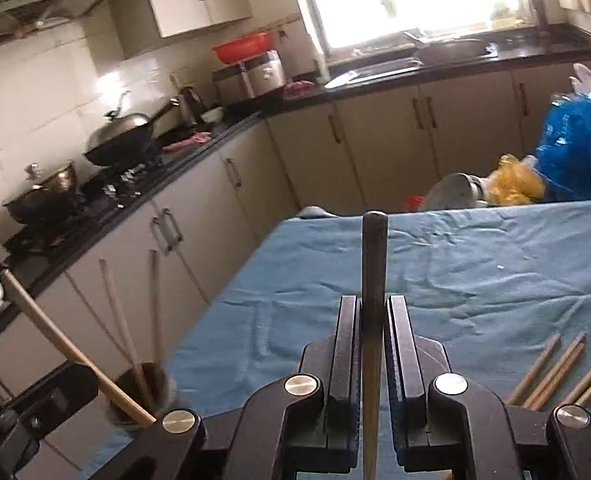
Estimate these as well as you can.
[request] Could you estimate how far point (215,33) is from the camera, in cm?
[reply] 211.3 centimeters
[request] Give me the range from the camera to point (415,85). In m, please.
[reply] 1.349 meters
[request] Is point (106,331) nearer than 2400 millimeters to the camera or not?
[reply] yep
